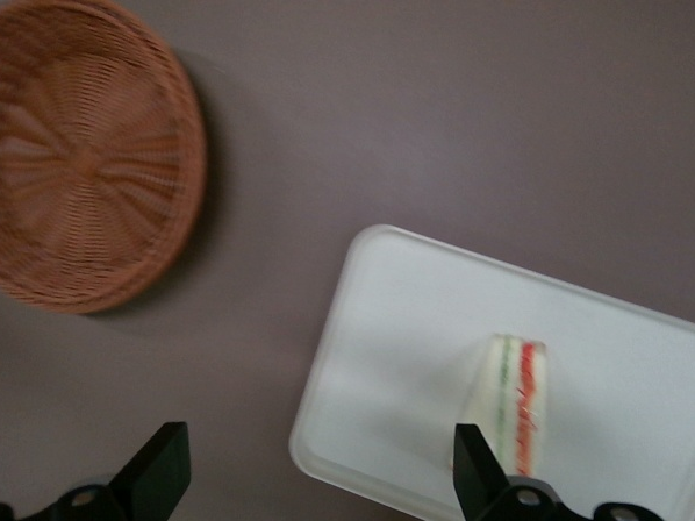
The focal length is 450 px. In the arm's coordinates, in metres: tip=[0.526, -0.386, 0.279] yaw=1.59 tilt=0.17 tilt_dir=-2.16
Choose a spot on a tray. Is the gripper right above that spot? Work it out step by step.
Tray: pixel (414, 315)
Going straight down, the gripper lands at: (386, 319)
Gap right in the image ≈ 0.027 m
Gap up in the image ≈ 0.003 m
Image right, in the arm's axes = (cos(yaw), sin(yaw)) = (cos(1.59), sin(1.59)) = (-0.019, 1.000)
Image up, in the arm's axes = (-sin(yaw), cos(yaw)) = (-1.000, -0.019)
Move = gap right × image right + gap up × image up = 0.027 × (-0.019, 1.000) + 0.003 × (-1.000, -0.019) = (-0.004, 0.027) m
New position = tip + move = (0.526, -0.386) + (-0.004, 0.027) = (0.522, -0.359) m
Distance to move = √((-0.004)² + 0.027²) = 0.027 m
Lined up (within 0.02 m)? 0.027 ≥ 0.02, so no
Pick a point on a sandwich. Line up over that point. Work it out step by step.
Sandwich: pixel (515, 397)
Going straight down, the gripper lands at: (386, 319)
Gap right in the image ≈ 0.123 m
Gap up in the image ≈ -0.074 m
Image right, in the arm's axes = (cos(yaw), sin(yaw)) = (cos(1.59), sin(1.59)) = (-0.019, 1.000)
Image up, in the arm's axes = (-sin(yaw), cos(yaw)) = (-1.000, -0.019)
Move = gap right × image right + gap up × image up = 0.123 × (-0.019, 1.000) + (-0.074) × (-1.000, -0.019) = (0.072, 0.124) m
New position = tip + move = (0.526, -0.386) + (0.072, 0.124) = (0.598, -0.262) m
Distance to move = √(0.072² + 0.124²) = 0.143 m
Lined up before moving (within 0.02 m)? 0.143 ≥ 0.02, so no
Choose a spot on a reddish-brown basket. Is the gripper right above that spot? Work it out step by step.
Reddish-brown basket: pixel (83, 152)
Going straight down, the gripper lands at: (386, 319)
Gap right in the image ≈ -0.309 m
Gap up in the image ≈ 0.171 m
Image right, in the arm's axes = (cos(yaw), sin(yaw)) = (cos(1.59), sin(1.59)) = (-0.019, 1.000)
Image up, in the arm's axes = (-sin(yaw), cos(yaw)) = (-1.000, -0.019)
Move = gap right × image right + gap up × image up = -0.309 × (-0.019, 1.000) + 0.171 × (-1.000, -0.019) = (-0.165, -0.312) m
New position = tip + move = (0.526, -0.386) + (-0.165, -0.312) = (0.361, -0.698) m
Distance to move = √((-0.165)² + (-0.312)²) = 0.353 m
Lined up (within 0.02 m)? 0.353 ≥ 0.02, so no
